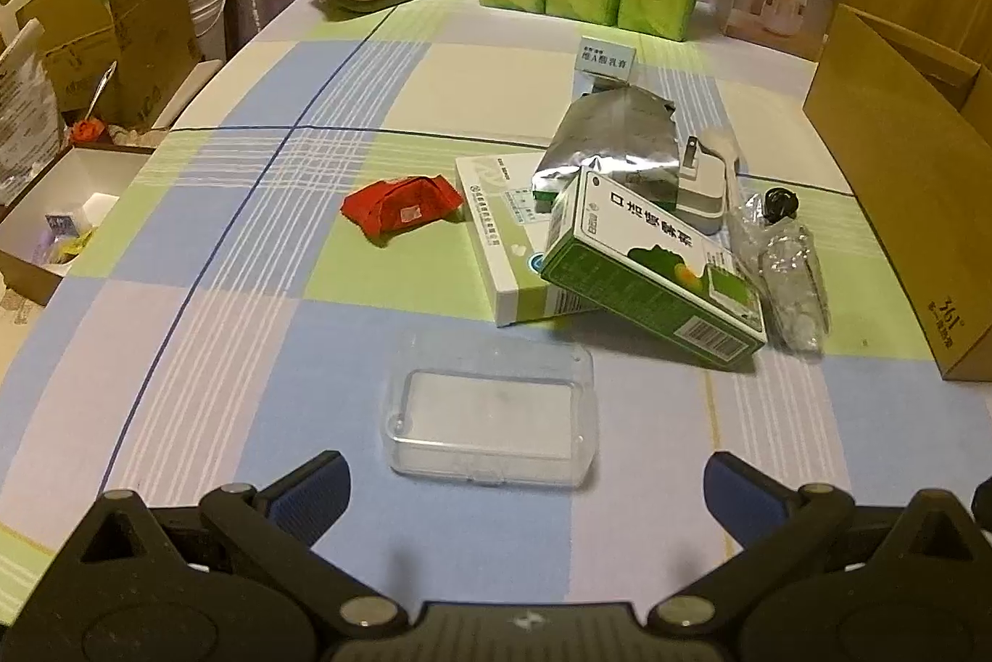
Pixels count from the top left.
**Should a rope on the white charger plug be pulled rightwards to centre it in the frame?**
No

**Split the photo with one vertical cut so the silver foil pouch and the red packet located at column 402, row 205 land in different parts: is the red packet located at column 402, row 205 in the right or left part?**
Left

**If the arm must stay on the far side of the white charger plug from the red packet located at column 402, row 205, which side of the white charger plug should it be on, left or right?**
Right

